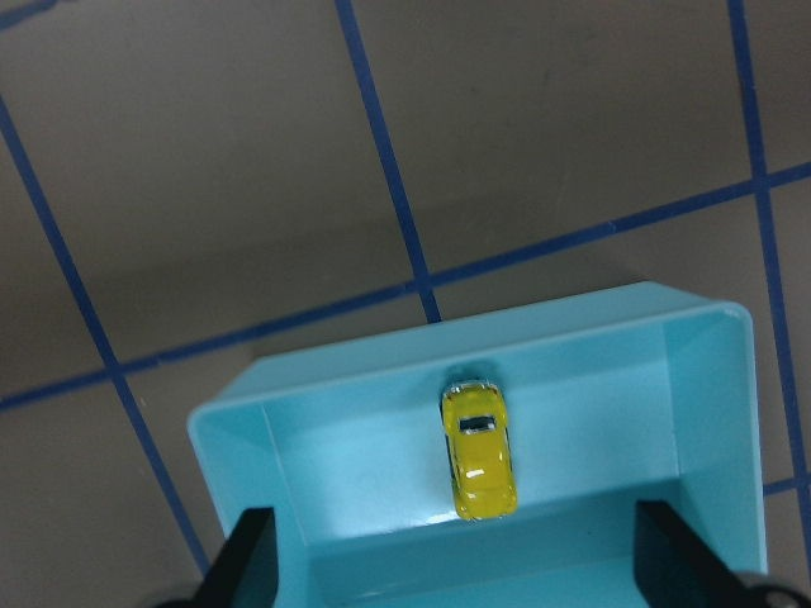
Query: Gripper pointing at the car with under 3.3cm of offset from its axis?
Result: No
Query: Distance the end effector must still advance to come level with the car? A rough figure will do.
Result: ~25cm
